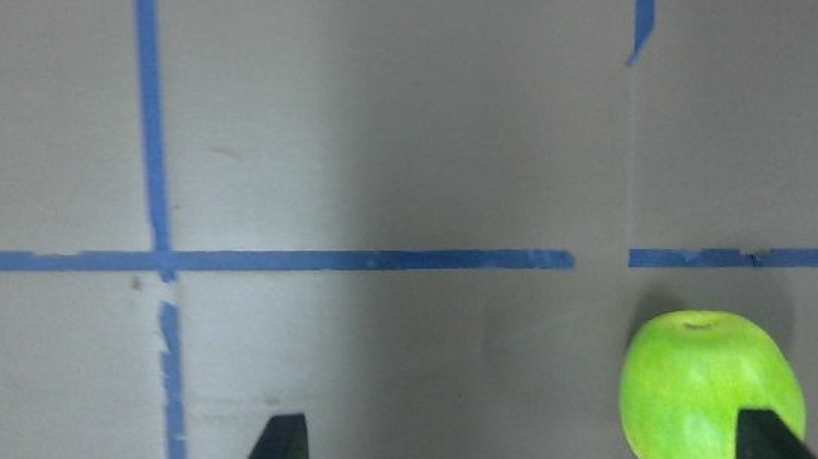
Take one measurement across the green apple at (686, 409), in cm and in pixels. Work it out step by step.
Real size ≈ 8.7 cm
Edge pixels: (632, 451), (773, 343)
Size in the image = √((773 - 632)² + (451 - 343)²) = 178 px
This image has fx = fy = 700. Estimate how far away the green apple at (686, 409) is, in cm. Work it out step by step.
Depth = focal length · real size / size in the image = 700 · 8.7 / 178 = 34.2 cm
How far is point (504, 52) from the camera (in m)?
0.37
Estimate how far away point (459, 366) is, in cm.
38.7
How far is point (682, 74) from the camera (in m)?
0.38
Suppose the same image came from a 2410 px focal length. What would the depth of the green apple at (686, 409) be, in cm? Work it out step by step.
Depth = focal length · real size / size in the image = 2410 · 8.7 / 178 = 117.8 cm
